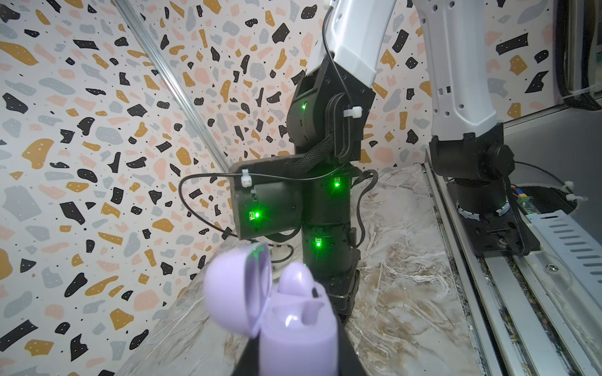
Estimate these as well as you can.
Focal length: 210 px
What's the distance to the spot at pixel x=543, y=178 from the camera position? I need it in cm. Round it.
Looks like 37 cm.

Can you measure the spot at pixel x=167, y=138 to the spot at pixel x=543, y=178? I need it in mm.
985 mm or so.

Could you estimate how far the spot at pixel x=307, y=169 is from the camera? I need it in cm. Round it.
Looks like 20 cm.

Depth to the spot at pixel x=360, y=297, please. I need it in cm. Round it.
Approximately 35 cm.

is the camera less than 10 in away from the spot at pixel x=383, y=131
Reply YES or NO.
NO.

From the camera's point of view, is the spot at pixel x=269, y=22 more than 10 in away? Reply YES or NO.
YES.

